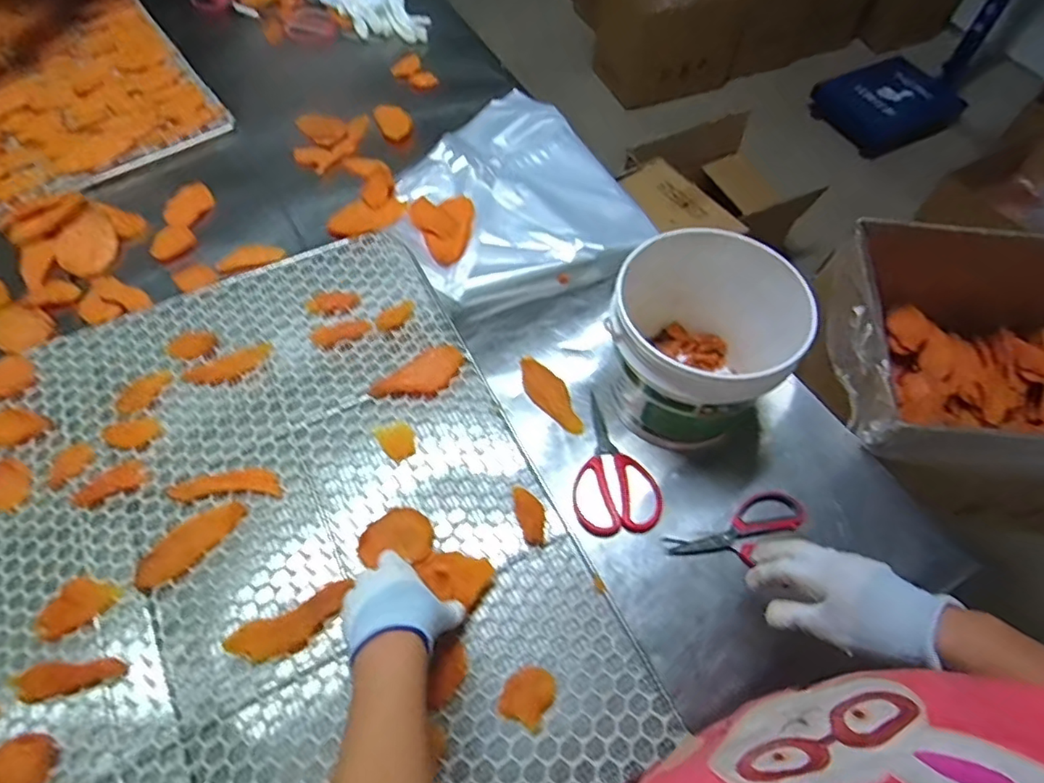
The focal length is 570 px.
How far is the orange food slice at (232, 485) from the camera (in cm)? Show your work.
Edge pixels: (168, 490), (279, 482)
Real size across the view ≈ 12.5 cm
Apparent size = sqrt((279 - 168)^2 + (490 - 482)^2) = 111 px
Depth = focal length * real size / apparent size = 570 * 12.5 / 111 = 64.2 cm
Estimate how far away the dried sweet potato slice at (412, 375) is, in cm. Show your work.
Edge pixels: (377, 398), (455, 347)
Real size across the view ≈ 11.6 cm
Apparent size = sqrt((455 - 377)^2 + (398 - 347)^2) = 93 px
Depth = focal length * real size / apparent size = 570 * 11.6 / 93 = 71.1 cm
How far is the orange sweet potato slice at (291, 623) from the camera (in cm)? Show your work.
Edge pixels: (223, 647), (353, 584)
Real size across the view ≈ 14.8 cm
Apparent size = sqrt((353 - 223)^2 + (647 - 584)^2) = 144 px
Depth = focal length * real size / apparent size = 570 * 14.8 / 144 = 58.6 cm
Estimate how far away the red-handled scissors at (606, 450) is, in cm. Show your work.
Edge pixels: (590, 407), (663, 512)
Real size across the view ≈ 14.9 cm
Apparent size = sqrt((663 - 590)^2 + (512 - 407)^2) = 128 px
Depth = focal length * real size / apparent size = 570 * 14.9 / 128 = 66.4 cm
